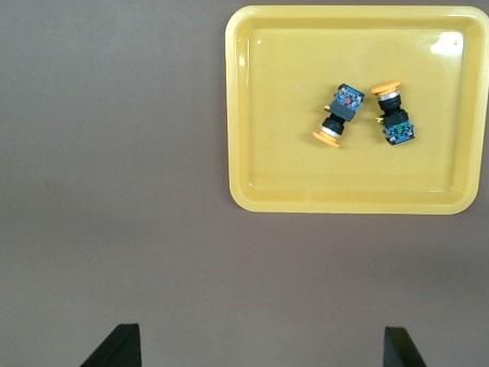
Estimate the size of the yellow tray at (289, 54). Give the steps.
Real size ≈ 33.2 cm
Edges: (228, 108), (485, 110)
Size in the image = sqrt((485 - 228)^2 + (110 - 108)^2) = 257 px
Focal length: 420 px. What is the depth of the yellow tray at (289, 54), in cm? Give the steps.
Distance = focal length * real size / size in the image = 420 * 33.2 / 257 = 54.3 cm
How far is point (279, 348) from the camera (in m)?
0.644
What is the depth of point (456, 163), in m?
0.566
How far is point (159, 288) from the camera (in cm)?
63.0
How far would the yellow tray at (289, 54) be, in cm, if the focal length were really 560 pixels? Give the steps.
Distance = focal length * real size / size in the image = 560 * 33.2 / 257 = 72.3 cm
